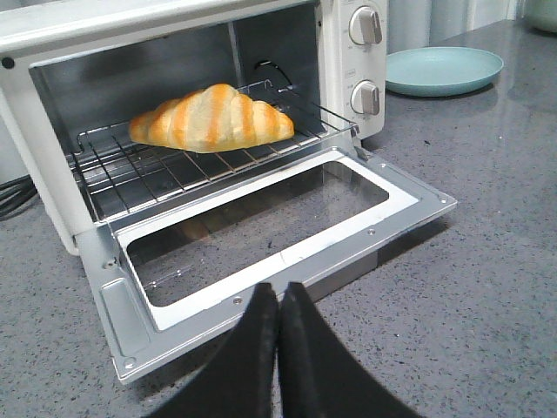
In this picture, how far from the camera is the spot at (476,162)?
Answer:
~46.9 cm
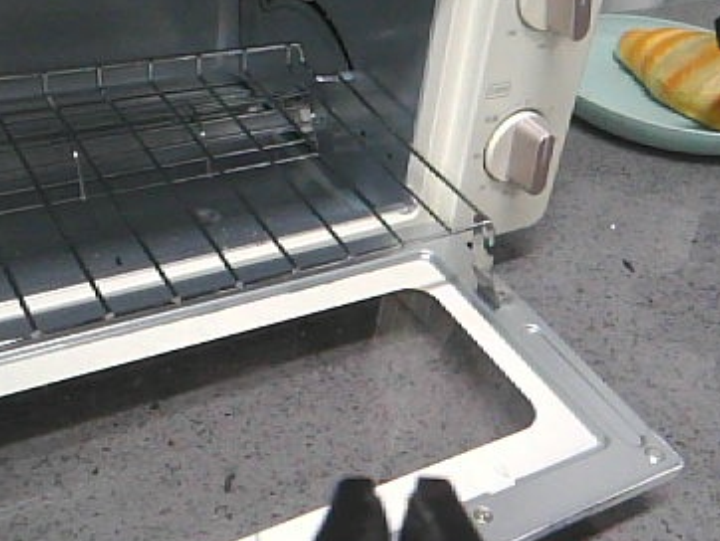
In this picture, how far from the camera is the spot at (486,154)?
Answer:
~43.3 cm
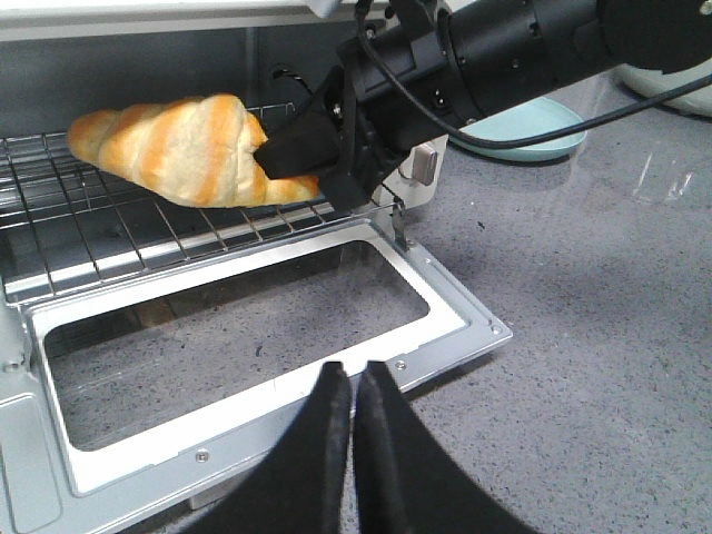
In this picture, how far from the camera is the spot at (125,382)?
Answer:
~33.4 cm
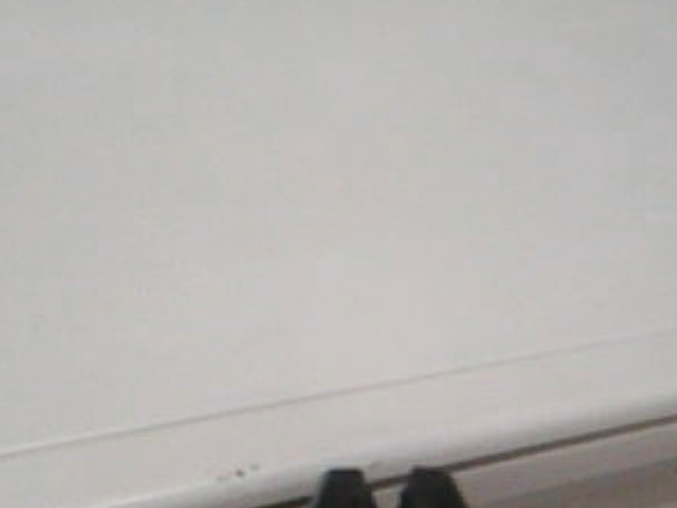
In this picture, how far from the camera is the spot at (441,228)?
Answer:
~19.4 cm
